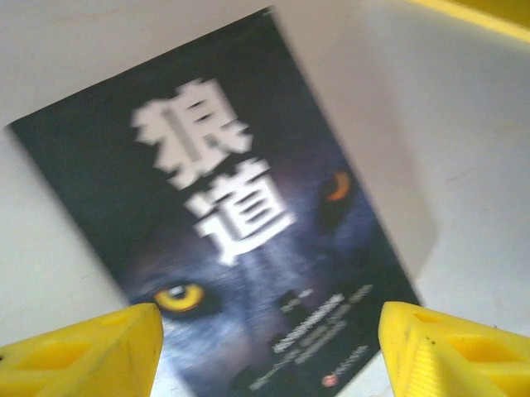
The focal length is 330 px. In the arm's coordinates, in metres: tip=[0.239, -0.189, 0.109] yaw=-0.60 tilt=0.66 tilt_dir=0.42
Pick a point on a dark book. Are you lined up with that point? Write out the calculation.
Dark book: pixel (224, 207)
Spot straight below the gripper: (211, 281)
Error right in the image: about 0.006 m
Error up in the image: about 0.039 m
Image right, in the arm's axes = (cos(yaw), sin(yaw)) = (cos(-0.60), sin(-0.60)) = (0.825, -0.565)
Image up, in the arm's axes = (-sin(yaw), cos(yaw)) = (0.565, 0.825)
Move = error right * image right + error up * image up = 0.006 * (0.825, -0.565) + 0.039 * (0.565, 0.825) = (0.027, 0.029) m
Goal = tip + move = (0.239, -0.189) + (0.027, 0.029) = (0.266, -0.160) m
Length of the move = sqrt(0.027^2 + 0.029^2) = 0.040 m
Lined up (within 0.02 m)? 0.040 >= 0.02, so no
